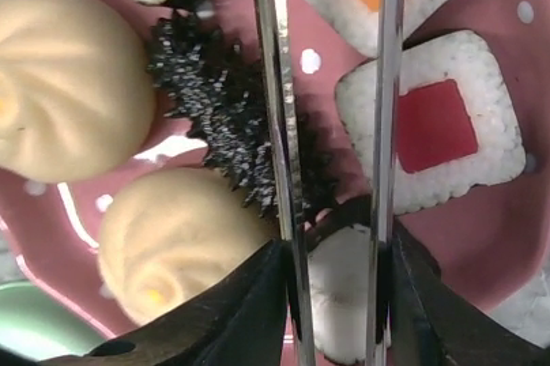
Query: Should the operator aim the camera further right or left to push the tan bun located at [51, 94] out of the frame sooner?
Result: Right
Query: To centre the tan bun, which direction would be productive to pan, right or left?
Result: Left
